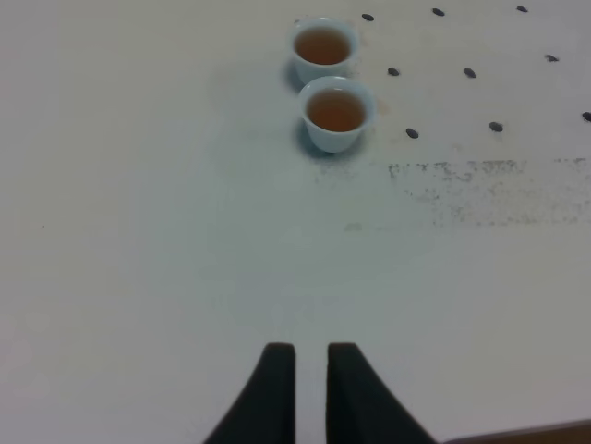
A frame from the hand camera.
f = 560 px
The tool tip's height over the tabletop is 21 centimetres.
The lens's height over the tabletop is 33 centimetres.
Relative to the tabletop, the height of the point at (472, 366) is 0 centimetres.
